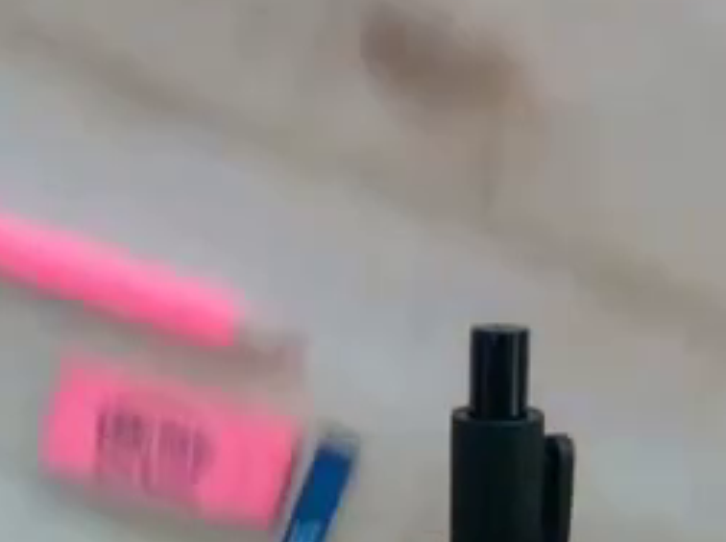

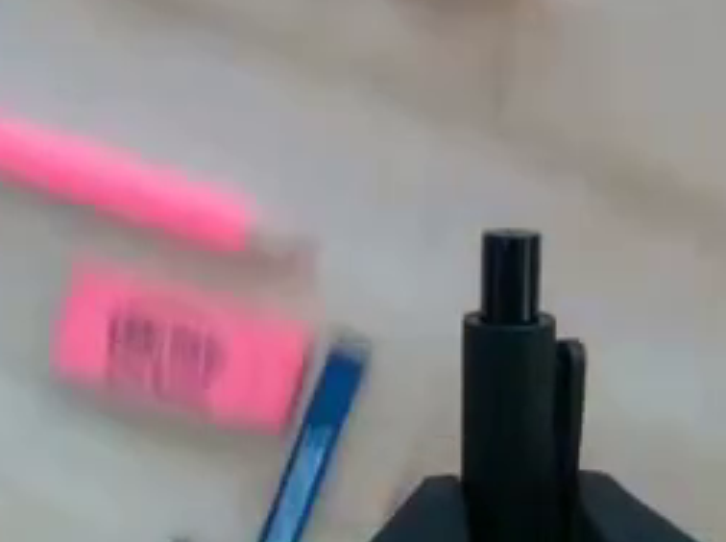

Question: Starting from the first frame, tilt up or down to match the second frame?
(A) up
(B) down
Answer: (B)

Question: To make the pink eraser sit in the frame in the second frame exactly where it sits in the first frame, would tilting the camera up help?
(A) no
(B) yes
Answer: (B)

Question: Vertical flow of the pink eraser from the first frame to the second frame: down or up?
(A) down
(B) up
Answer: (B)

